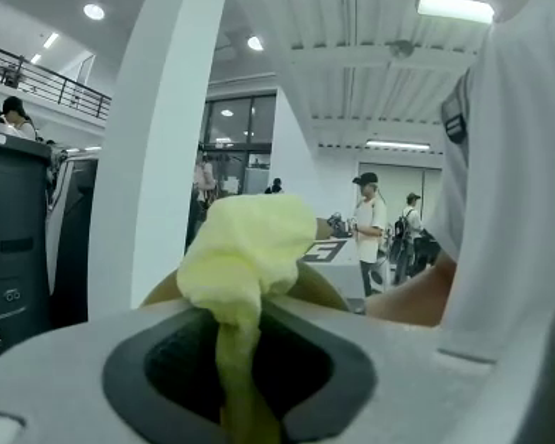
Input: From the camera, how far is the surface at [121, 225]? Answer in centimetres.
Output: 46.2 cm.
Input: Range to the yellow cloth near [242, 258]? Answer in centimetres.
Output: I'd say 9.6 cm.
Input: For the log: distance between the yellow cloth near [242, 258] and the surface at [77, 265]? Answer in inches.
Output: Approximately 42.4 in.
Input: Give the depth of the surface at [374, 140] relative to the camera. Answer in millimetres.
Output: I'd say 4247 mm.
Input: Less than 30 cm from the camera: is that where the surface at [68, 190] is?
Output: no
